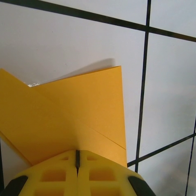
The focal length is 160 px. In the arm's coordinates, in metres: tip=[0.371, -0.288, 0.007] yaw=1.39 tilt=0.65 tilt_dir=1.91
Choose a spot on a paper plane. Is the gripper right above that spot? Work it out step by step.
Paper plane: at (67, 110)
Going straight down, the gripper lands at: (76, 156)
Error right in the image ≈ -0.006 m
Error up in the image ≈ 0.028 m
Image right, in the arm's axes = (cos(yaw), sin(yaw)) = (cos(1.39), sin(1.39)) = (0.180, 0.984)
Image up, in the arm's axes = (-sin(yaw), cos(yaw)) = (-0.984, 0.180)
Move = error right · image right + error up · image up = -0.006 · (0.180, 0.984) + 0.028 · (-0.984, 0.180) = (-0.029, -0.001) m
Target = tip + move = (0.371, -0.288) + (-0.029, -0.001) = (0.342, -0.289) m
Length of the move = √((-0.029)² + (-0.001)²) = 0.029 m
Lined up (within 0.02 m)? 0.029 ≥ 0.02, so no
